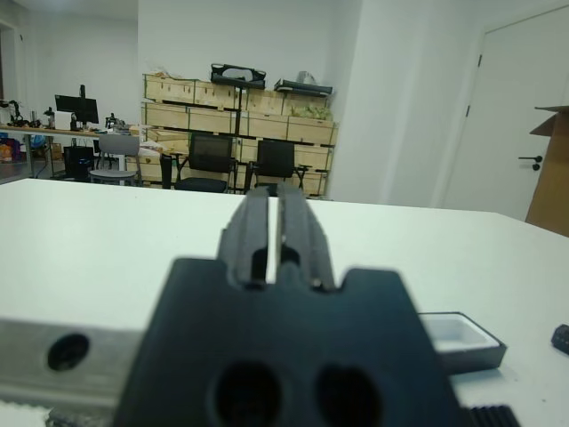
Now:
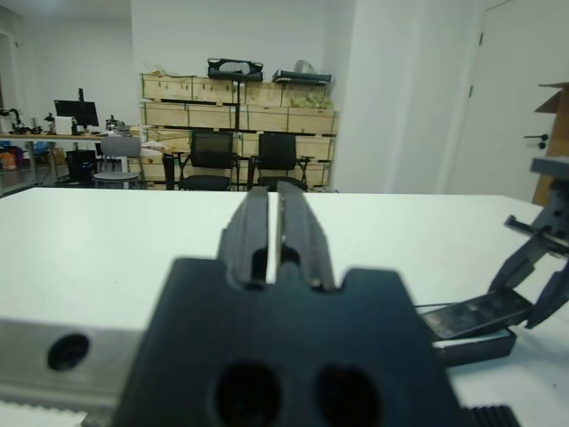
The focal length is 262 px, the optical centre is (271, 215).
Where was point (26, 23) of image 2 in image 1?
[32, 17]
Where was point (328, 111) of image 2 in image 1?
[327, 122]
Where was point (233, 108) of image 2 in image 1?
[234, 113]
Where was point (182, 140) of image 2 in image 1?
[181, 141]
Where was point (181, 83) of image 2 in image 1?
[184, 85]
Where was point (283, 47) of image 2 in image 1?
[286, 57]
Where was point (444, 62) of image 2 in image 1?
[442, 81]
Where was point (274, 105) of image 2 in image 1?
[274, 113]
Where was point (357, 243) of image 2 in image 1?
[352, 249]
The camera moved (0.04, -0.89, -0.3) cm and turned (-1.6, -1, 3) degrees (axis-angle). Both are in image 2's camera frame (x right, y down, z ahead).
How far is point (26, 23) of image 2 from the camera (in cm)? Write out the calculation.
In image 1: (32, 17)
Lens distortion: too large to triangulate
Estimated depth ≈ 330.4 cm
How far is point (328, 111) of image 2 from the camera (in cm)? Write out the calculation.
In image 1: (327, 122)
Lens distortion: small
Without the rotation = (327, 122) rotated by (1.6, 1, -3) degrees = (327, 110)
Disparity in x = 327 - 328 = -1 px, too small to triangulate
Estimated depth ≈ 303.6 cm
